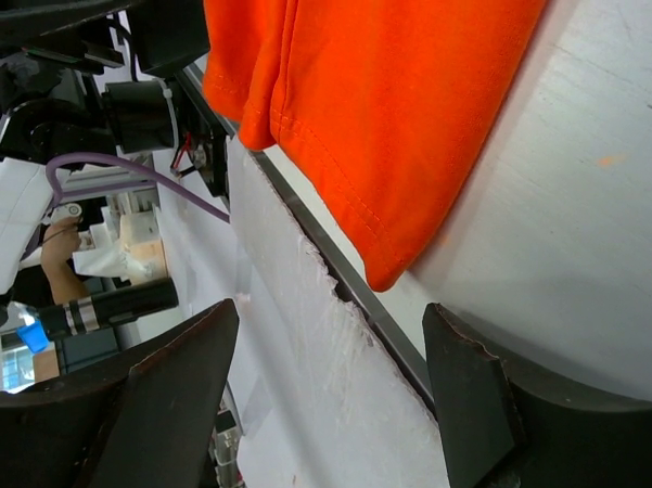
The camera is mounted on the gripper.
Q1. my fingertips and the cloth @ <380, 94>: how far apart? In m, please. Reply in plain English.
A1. The gap is 0.077 m.

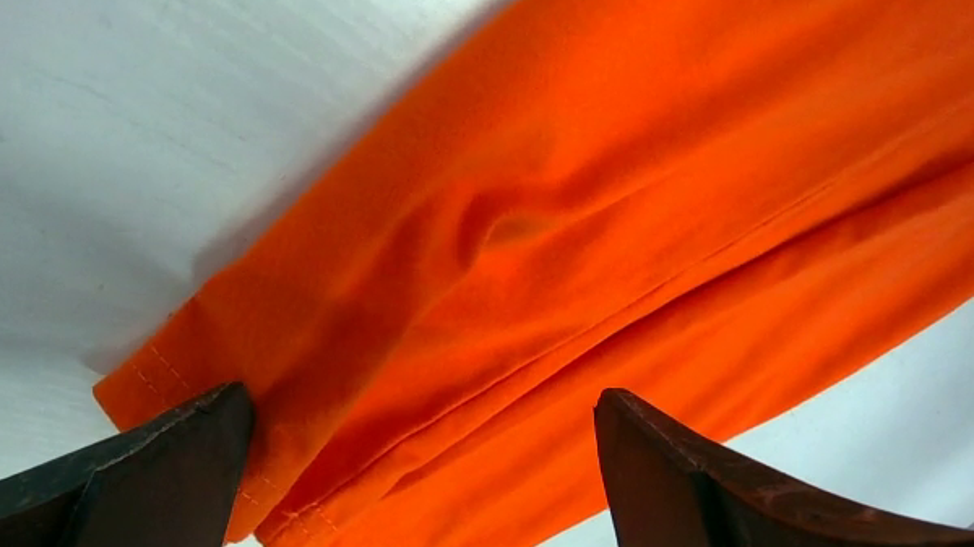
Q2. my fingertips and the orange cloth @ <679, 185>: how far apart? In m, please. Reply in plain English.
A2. The gap is 0.087 m.

